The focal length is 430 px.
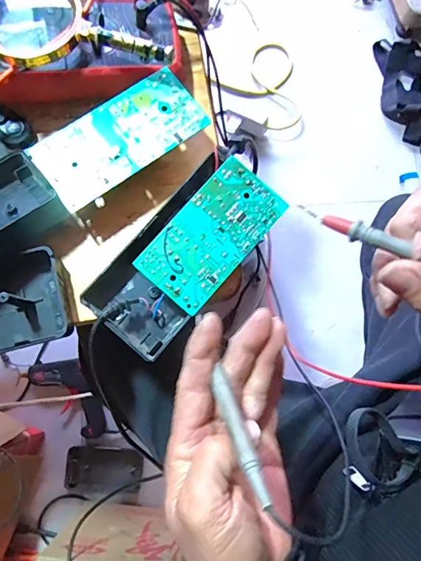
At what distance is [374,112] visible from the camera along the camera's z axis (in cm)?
101.2

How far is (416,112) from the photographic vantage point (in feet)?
3.179

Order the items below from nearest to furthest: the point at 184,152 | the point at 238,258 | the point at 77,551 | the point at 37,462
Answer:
the point at 238,258, the point at 184,152, the point at 77,551, the point at 37,462

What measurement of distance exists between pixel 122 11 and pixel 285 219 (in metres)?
0.574

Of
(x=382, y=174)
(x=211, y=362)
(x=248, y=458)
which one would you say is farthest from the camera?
(x=382, y=174)

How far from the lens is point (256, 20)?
1.041 meters

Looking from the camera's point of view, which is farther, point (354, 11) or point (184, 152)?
point (354, 11)

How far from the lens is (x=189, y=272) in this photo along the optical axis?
35.6 centimetres

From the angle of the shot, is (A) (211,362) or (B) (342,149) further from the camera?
(B) (342,149)

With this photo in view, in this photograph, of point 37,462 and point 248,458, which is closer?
point 248,458

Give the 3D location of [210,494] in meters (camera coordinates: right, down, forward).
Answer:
(0.000, 0.114, 0.226)

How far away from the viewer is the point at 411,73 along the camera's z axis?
1010 mm

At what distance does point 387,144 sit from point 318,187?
7.48 inches

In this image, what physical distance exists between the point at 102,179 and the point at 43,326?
14.1cm

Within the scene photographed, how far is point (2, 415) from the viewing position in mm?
797

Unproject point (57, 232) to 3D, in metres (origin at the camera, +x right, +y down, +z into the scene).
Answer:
(-0.142, -0.045, 0.394)

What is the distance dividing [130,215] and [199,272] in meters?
0.099

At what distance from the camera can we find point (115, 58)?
15.30 inches

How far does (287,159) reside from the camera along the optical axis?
1005 mm

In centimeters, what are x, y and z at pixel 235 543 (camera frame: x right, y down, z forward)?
(1.3, 13.9, 22.5)

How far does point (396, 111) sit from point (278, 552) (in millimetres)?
1007

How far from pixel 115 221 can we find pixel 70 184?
0.184ft

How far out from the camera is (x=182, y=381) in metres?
0.265
